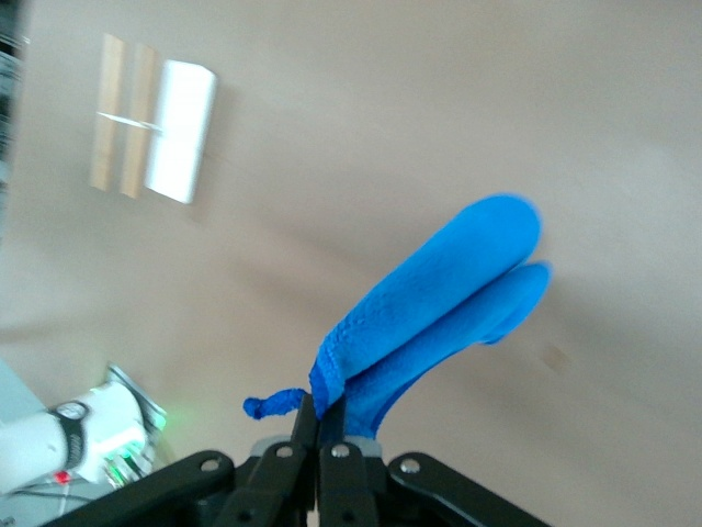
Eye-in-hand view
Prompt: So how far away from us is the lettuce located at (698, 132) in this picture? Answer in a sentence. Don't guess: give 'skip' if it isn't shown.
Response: skip

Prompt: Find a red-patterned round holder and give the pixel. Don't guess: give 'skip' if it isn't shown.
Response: skip

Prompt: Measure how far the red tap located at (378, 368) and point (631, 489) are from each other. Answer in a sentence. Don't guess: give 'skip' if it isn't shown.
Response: skip

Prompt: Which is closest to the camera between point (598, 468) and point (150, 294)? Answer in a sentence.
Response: Point (598, 468) is nearer.

